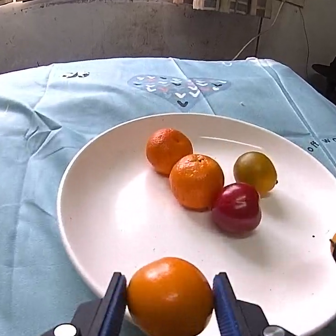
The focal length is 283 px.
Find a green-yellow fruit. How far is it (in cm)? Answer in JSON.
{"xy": [254, 172], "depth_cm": 24.2}
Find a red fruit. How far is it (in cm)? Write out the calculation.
Position in the image: (236, 209)
Opposite edges: (226, 234), (251, 185)
Span in the image = √((251 − 226)² + (234 − 185)²) = 55 px
Physical span ≈ 4.2 cm
Distance from the camera = focal length × physical span ÷ span in the image = 283 × 4.2 ÷ 55 = 21.6 cm
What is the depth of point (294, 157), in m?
0.281
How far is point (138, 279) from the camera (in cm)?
11.3
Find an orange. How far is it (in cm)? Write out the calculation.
Position in the image: (170, 299)
Opposite edges: (137, 325), (203, 275)
Span in the image = √((203 − 137)² + (325 − 275)²) = 83 px
Physical span ≈ 3.4 cm
Distance from the camera = focal length × physical span ÷ span in the image = 283 × 3.4 ÷ 83 = 11.6 cm
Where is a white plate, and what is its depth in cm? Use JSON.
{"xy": [114, 228], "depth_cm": 21.6}
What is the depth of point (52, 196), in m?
0.235
